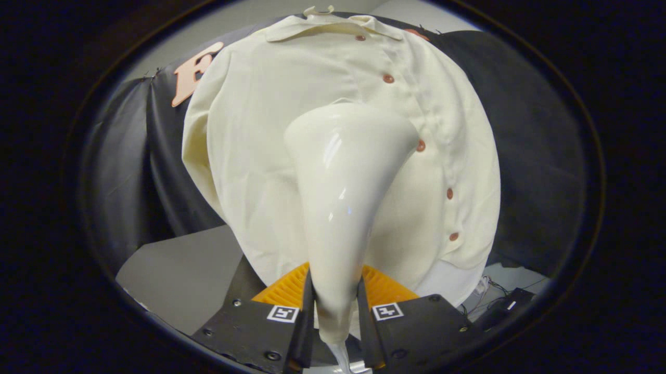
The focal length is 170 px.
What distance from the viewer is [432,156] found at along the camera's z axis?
0.586 ft

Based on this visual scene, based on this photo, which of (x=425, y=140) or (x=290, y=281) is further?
(x=425, y=140)

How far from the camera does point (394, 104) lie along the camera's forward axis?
15.7cm

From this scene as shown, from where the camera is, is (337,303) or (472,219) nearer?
(337,303)

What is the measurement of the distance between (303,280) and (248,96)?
0.21 meters

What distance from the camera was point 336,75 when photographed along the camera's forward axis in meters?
0.14

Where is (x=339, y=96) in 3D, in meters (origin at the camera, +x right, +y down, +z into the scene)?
(0.003, -0.116, 0.151)

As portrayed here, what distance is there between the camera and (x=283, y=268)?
0.566 ft

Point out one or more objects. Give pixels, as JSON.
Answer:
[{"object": "grey desk", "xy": [181, 270]}, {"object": "white garment steamer", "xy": [343, 192]}, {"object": "dark booth wall", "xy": [525, 156]}]

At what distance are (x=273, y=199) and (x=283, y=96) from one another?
0.13 meters

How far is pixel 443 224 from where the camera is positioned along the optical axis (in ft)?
0.64

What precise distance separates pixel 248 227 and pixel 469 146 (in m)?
0.31

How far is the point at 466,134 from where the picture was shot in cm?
17.5

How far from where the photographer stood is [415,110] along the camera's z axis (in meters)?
0.16

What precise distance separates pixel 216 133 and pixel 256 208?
111 millimetres

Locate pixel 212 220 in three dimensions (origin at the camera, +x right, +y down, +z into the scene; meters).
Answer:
(-0.461, 0.114, 0.505)

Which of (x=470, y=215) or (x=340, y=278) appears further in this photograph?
(x=470, y=215)

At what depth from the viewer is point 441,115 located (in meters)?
0.17
